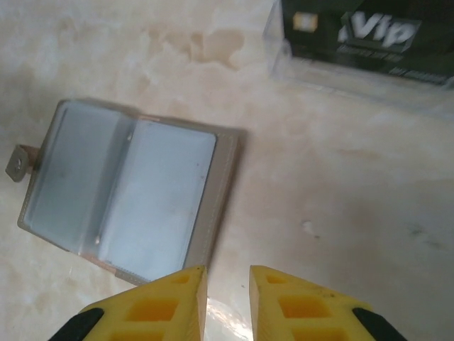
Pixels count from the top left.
Q1. Depth of the card holder from the viewer? Use inches. Format: JSON
A1. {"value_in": 6.9}

Q2. Would a ruler show the card holder as wider than 6.9 in? Format: JSON
A2. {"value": false}

Q3. Which of the dark credit card and the table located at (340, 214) is the camera farther from? Format: JSON
A3. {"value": "table"}

